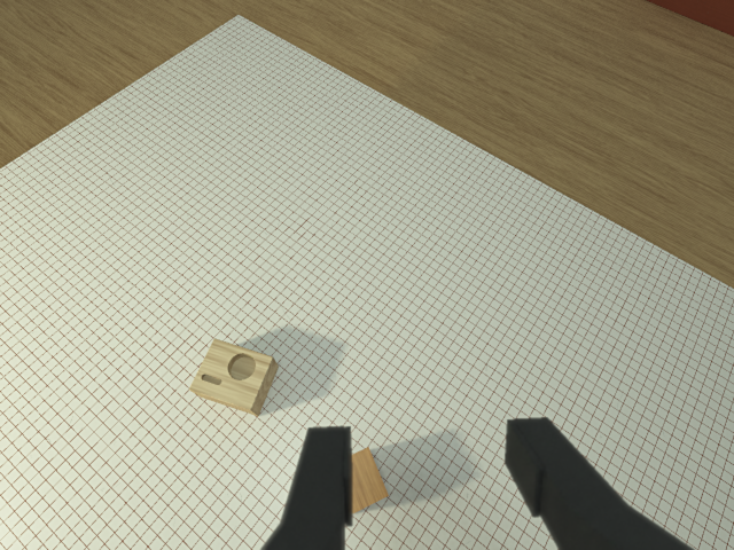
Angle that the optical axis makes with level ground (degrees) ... 63
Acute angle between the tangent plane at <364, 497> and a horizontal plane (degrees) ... 0
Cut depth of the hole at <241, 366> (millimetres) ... 14
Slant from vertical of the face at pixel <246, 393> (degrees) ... 90
